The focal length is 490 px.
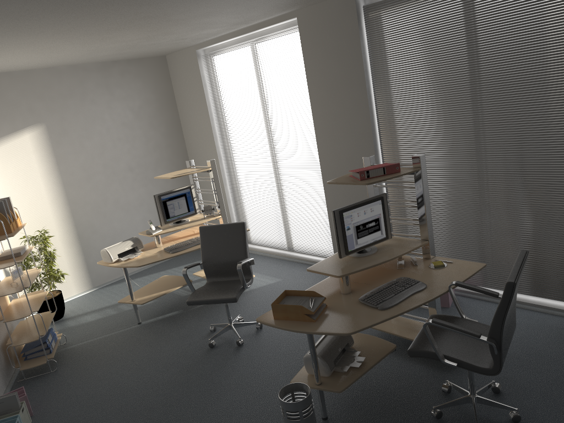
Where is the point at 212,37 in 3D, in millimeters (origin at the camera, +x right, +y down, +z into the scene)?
(-884, -2205, 6197)

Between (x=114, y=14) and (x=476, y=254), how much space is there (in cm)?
375

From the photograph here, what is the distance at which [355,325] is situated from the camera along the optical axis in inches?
120

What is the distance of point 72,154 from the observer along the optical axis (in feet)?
21.3

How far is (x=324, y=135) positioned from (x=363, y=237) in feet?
6.68

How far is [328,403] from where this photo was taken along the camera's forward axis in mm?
3524

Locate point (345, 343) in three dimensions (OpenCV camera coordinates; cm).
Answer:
(46, 96, 357)

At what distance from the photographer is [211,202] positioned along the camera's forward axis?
24.9ft

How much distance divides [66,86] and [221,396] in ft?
15.2

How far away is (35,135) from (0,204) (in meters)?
1.94

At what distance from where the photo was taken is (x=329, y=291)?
362 centimetres

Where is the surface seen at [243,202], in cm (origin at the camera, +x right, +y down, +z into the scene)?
(-56, -12, 710)

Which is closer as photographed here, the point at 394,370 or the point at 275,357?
the point at 394,370

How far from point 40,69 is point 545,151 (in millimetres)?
5773

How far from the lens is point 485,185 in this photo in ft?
14.2

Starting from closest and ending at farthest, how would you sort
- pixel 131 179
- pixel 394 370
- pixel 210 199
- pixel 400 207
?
pixel 394 370
pixel 400 207
pixel 131 179
pixel 210 199

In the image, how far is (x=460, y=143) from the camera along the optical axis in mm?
4392

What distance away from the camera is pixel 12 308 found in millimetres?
4775

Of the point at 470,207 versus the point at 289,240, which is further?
the point at 289,240

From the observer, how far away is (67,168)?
254 inches

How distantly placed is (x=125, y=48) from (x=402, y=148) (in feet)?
11.3

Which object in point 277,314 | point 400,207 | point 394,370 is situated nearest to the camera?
point 277,314

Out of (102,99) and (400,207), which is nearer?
(400,207)
